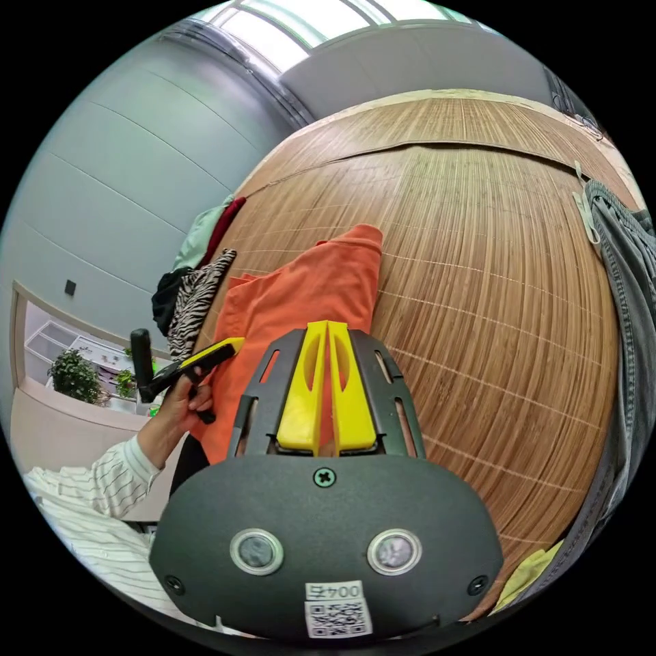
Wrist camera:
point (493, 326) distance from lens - 14.0cm
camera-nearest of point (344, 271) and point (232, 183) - point (344, 271)
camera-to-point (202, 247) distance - 60.0cm
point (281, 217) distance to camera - 40.4cm
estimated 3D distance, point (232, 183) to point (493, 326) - 190.7cm
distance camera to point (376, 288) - 18.9cm
